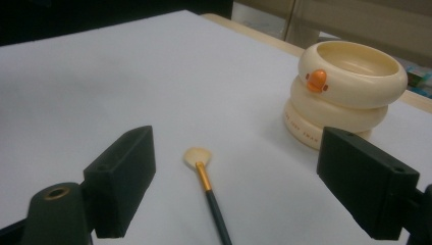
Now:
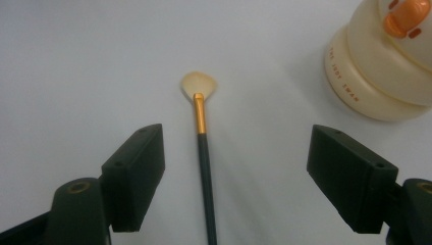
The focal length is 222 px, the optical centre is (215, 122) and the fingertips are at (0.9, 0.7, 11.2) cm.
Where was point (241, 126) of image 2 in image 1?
[239, 179]
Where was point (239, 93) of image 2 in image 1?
[230, 156]
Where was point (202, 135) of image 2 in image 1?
[209, 191]
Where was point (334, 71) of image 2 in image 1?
[293, 126]
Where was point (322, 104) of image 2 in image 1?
[294, 151]
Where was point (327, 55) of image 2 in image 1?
[285, 118]
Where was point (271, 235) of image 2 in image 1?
out of view
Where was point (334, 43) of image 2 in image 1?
[286, 109]
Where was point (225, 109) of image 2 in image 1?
[222, 170]
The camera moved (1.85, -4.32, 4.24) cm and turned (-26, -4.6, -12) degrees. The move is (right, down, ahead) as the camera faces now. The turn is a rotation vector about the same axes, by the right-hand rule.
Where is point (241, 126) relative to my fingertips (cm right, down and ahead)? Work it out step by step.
In image 1: (239, 179)
Lens distortion: small
Without the rotation = (239, 179) rotated by (26, 4.6, 12) degrees = (255, 83)
Parallax in y = 83 - 126 = -43 px
Pixels from centre = 83 - 122 = -39 px
Depth = (focal length * move down - pixels from centre * move ahead) / parallax = (222 * (-4.32) - (-39) * 4.24) / (-43) = (-959.04 - (-165.36)) / (-43) = -793.68 / (-43) = 18.5 cm
Right of the camera = (x - centre x) * depth / focal length = (241 - 215) * 18.5 / 222 = 2.2 cm
Down from the camera = (y - centre y) * depth / focal length = (126 - 122) * 18.5 / 222 = 0.3 cm
From the fingertips = (right, down, depth) - fingertips = (2.2, 0.3, 18.5) - (0.9, 0.7, 11.2) = (1.3, -0.4, 7.3) cm
Is that point where the fingertips would close? no
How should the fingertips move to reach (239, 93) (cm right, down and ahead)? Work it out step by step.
In image 1: (230, 156)
Lens distortion: small
Without the rotation = (230, 156) rotated by (26, 4.6, 12) degrees = (252, 58)
Parallax in y = 58 - 93 = -35 px
Pixels from centre = 58 - 122 = -64 px
Depth = (focal length * move down - pixels from centre * move ahead) / parallax = (222 * (-4.32) - (-64) * 4.24) / (-35) = (-959.04 - (-271.36)) / (-35) = -687.68 / (-35) = 19.6 cm
Right of the camera = (x - centre x) * depth / focal length = (239 - 215) * 19.6 / 222 = 2.1 cm
Down from the camera = (y - centre y) * depth / focal length = (93 - 122) * 19.6 / 222 = -2.6 cm
From the fingertips = (right, down, depth) - fingertips = (2.1, -2.6, 19.6) - (0.9, 0.7, 11.2) = (1.2, -3.3, 8.4) cm
Is that point where the fingertips would close? no
